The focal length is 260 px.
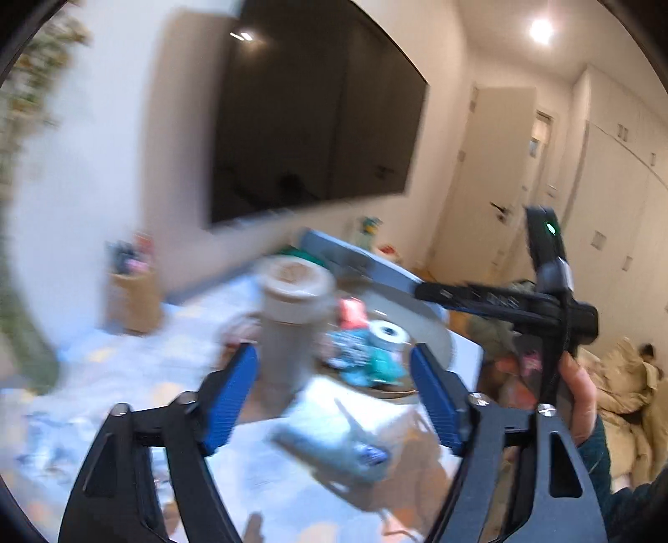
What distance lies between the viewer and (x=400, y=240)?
1662mm

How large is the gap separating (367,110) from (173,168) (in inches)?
19.96

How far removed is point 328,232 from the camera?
2.963 ft

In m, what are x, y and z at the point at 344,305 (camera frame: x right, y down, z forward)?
(0.026, 0.051, 0.493)

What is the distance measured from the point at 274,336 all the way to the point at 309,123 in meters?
0.424

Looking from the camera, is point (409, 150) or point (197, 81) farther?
point (409, 150)

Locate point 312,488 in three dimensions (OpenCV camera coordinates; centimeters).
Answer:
(-2.1, 24.0, 22.2)

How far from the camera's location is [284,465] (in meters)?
0.240

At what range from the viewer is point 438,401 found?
8.8 cm

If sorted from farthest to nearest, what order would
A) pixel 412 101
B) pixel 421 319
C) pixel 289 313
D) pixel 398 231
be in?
1. pixel 398 231
2. pixel 412 101
3. pixel 421 319
4. pixel 289 313

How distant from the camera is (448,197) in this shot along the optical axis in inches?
86.39

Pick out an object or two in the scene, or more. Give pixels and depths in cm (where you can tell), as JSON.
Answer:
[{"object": "pink pouch", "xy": [350, 312], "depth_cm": 48.6}, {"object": "clear packet", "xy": [334, 447]}, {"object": "pen holder", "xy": [134, 300], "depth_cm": 31.3}, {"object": "beige lid", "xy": [292, 317], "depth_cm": 21.9}, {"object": "plate", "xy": [418, 317], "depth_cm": 49.5}]

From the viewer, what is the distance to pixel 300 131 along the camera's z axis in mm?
440

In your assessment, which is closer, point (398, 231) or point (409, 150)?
point (409, 150)

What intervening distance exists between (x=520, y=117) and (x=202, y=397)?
2.355 m

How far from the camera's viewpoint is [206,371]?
330 millimetres

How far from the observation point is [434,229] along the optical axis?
7.832 feet
